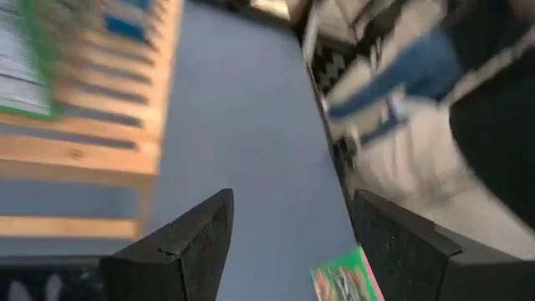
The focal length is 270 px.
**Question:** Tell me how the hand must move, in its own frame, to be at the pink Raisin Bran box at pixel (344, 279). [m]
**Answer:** 0.081 to the right; 0.203 down; 0.161 forward

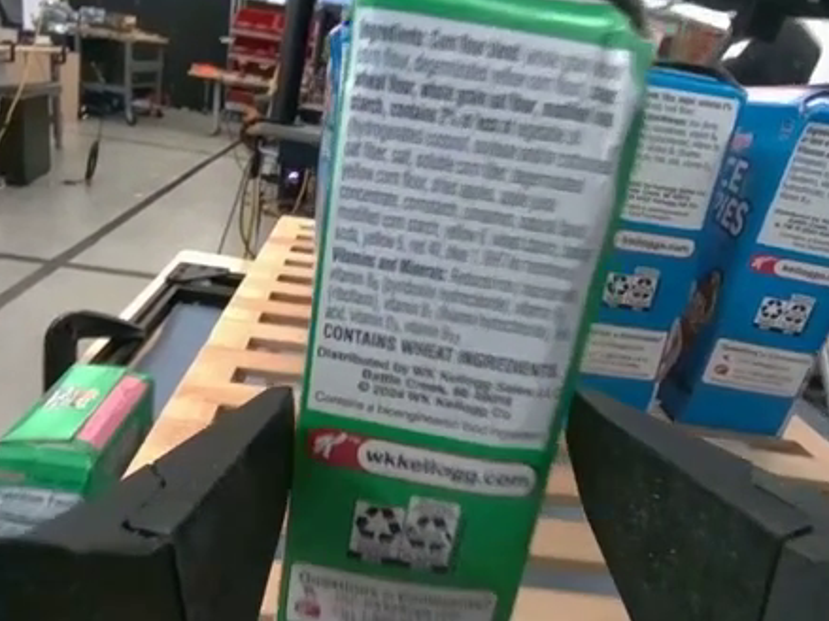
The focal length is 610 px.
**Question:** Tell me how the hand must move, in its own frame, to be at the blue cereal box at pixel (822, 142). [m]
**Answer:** 0.129 to the right; 0.039 up; 0.101 forward

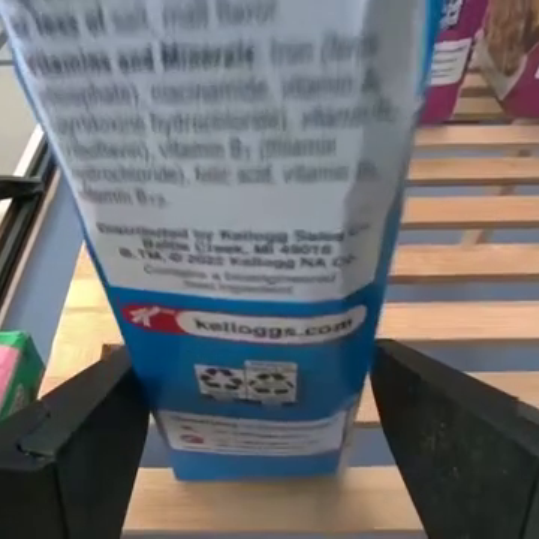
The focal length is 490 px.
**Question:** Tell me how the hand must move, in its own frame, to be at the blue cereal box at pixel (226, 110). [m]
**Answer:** 0.009 to the left; 0.054 up; 0.044 back

